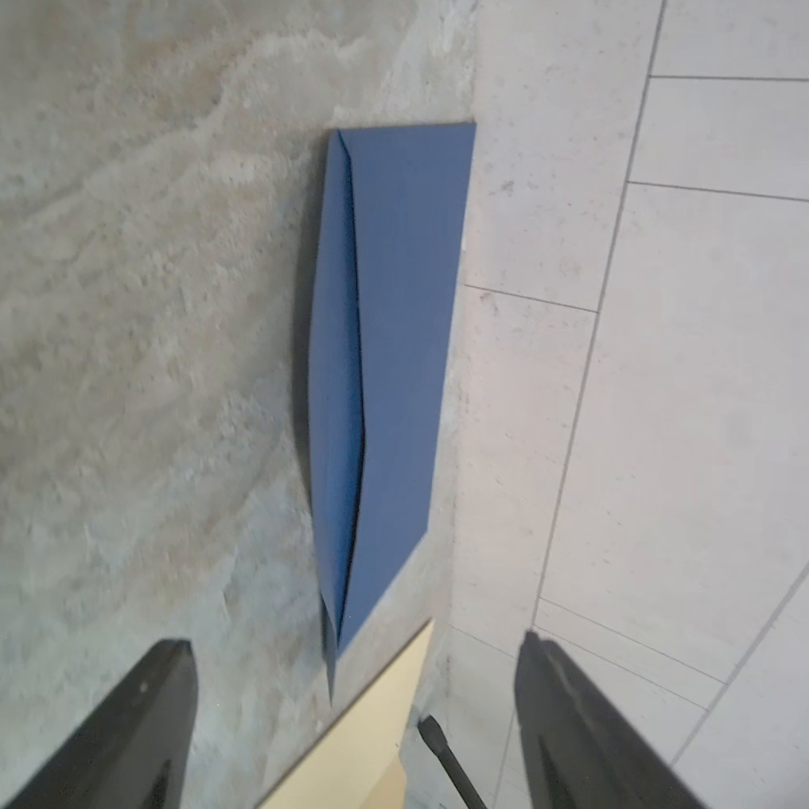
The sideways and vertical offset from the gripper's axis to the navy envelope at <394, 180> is 1.2 centimetres right and 5.5 centimetres up.
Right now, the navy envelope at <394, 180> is 14.0 centimetres from the gripper tips.
